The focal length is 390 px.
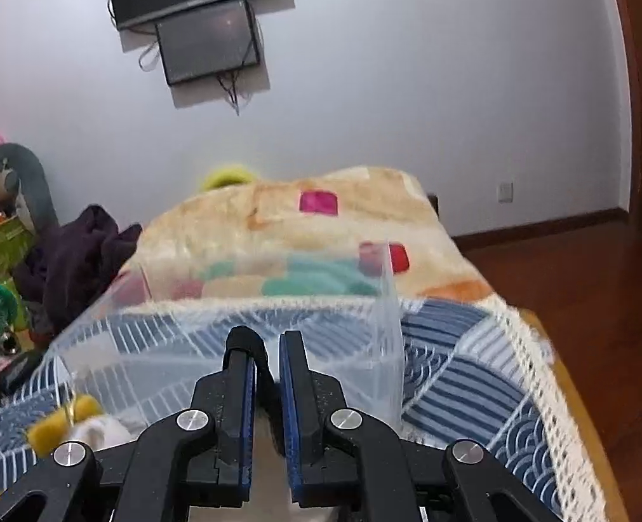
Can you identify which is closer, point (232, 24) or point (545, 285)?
point (232, 24)

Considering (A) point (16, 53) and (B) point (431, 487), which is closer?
(B) point (431, 487)

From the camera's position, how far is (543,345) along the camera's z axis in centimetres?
30.6

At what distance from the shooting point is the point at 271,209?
84.3 cm

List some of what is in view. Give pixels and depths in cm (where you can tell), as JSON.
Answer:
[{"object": "clear plastic box", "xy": [188, 359]}, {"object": "yellow fuzzy toy", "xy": [63, 425]}, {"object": "blue patterned quilt", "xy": [463, 387], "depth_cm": 26.0}]

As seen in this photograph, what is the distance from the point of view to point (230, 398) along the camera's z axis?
0.090m

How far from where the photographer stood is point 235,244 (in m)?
0.766

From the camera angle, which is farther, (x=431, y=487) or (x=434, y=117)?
(x=434, y=117)

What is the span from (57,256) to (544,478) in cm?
96.4

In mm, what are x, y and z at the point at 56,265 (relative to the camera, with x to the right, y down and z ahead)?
(-605, 14, 760)

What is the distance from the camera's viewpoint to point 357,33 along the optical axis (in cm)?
139.3

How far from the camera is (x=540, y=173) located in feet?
5.529

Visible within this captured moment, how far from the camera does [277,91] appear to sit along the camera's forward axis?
4.847ft

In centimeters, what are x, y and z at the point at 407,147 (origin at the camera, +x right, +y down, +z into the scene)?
(37.8, -47.5, 160.6)

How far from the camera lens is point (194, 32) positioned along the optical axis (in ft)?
4.212

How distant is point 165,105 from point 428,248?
4.284ft

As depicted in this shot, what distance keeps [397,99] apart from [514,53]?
2.075 feet

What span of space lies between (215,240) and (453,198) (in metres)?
1.259
